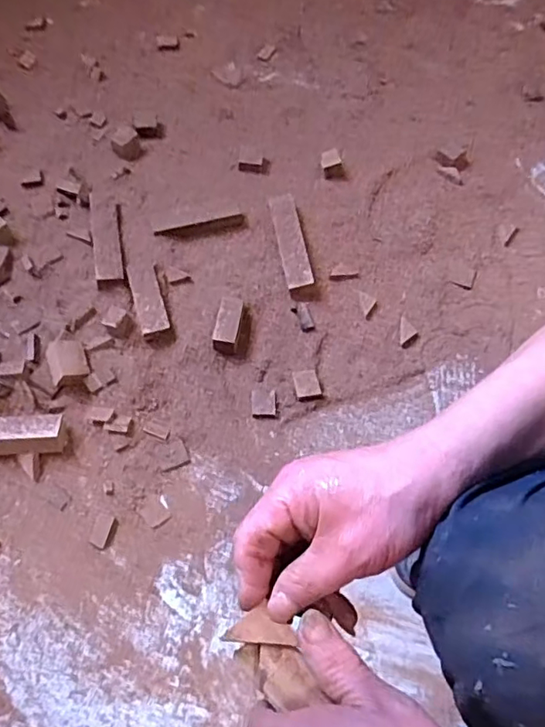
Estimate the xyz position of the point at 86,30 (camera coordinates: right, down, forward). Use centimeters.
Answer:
(-31.4, -55.7, 98.1)

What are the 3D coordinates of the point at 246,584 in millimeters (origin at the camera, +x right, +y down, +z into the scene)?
(-14, 116, 285)

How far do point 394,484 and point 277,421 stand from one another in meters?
0.42

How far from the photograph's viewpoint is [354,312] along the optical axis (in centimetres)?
77.3

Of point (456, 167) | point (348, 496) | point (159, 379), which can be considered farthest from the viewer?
point (456, 167)

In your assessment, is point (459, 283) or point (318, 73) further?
point (318, 73)

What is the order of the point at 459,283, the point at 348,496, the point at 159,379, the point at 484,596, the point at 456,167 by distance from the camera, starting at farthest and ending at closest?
the point at 456,167 → the point at 459,283 → the point at 159,379 → the point at 348,496 → the point at 484,596

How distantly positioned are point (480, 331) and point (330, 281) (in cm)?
21.4

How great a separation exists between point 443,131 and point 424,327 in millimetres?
378

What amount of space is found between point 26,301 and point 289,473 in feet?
1.91

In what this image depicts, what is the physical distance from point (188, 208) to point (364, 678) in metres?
0.69

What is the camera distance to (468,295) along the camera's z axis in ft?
2.62

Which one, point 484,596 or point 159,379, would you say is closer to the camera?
point 484,596

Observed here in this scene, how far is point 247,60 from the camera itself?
0.99 metres

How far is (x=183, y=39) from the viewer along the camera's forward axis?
990 mm

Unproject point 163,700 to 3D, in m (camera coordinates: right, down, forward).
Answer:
(-0.111, 0.342, 0.543)

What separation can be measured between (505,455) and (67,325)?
1.886 ft

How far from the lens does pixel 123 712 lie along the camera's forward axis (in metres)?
0.54

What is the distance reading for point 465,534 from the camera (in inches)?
10.08

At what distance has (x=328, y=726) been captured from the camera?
238 mm

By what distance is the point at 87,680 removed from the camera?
54.8cm

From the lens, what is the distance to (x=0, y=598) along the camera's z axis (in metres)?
0.58
